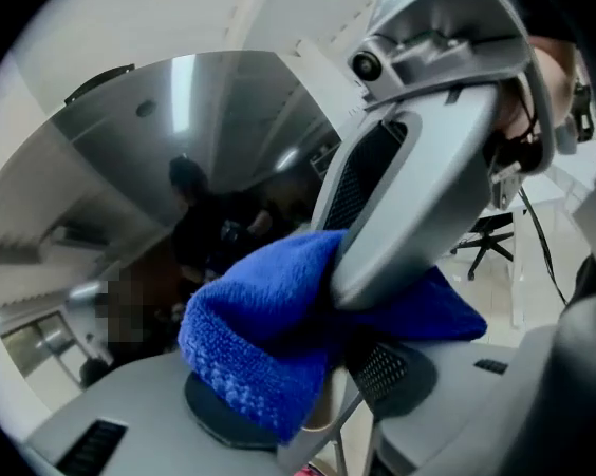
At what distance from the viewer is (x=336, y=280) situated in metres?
0.07

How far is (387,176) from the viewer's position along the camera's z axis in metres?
0.06

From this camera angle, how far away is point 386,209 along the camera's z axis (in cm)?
5.6

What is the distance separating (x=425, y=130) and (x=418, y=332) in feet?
0.28

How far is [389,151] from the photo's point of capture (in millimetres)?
96

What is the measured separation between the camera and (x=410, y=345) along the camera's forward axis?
1.53 inches

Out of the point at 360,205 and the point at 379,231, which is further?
the point at 360,205

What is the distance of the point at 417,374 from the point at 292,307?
47 mm

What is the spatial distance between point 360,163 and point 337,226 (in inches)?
2.02

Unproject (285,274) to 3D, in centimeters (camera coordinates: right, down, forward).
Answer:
(-0.5, 1.5, 6.3)

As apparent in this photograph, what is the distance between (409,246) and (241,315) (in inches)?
2.64

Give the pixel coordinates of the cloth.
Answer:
[264,337]

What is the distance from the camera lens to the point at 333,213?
0.342ft

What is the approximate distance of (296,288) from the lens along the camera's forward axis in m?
0.06

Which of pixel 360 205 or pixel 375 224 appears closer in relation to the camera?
pixel 375 224

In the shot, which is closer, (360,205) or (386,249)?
(386,249)

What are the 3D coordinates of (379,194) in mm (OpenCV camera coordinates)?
(35, -19, 63)

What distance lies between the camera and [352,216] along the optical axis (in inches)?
4.22
